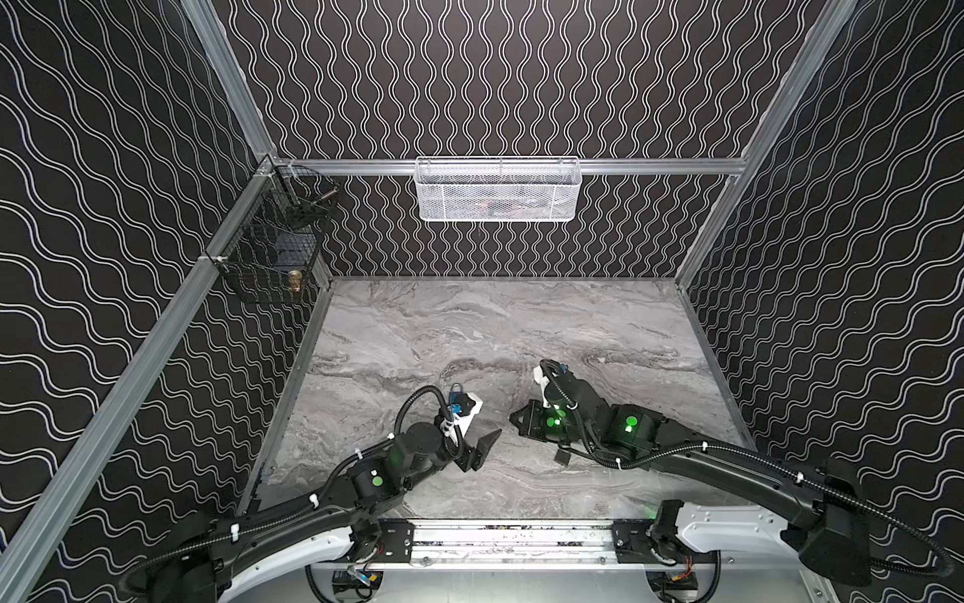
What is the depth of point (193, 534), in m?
0.46
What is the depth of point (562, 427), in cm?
61.6
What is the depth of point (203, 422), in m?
0.74
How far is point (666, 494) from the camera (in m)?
0.83
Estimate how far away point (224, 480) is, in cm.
79.1
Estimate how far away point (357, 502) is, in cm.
55.1
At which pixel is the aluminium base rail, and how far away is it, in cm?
(519, 544), 76.9 cm
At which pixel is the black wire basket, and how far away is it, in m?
(281, 223), 1.012 m
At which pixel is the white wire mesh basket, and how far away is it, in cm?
(473, 183), 60.5 cm
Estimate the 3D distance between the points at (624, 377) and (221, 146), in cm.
107.4
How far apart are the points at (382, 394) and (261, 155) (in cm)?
64.8
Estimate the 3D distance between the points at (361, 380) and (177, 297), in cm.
44.7
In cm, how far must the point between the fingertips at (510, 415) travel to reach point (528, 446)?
18.2
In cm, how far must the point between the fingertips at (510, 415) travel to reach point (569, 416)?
20.8
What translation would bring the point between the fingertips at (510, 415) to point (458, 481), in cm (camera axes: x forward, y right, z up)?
9.1, -11.0, -17.0
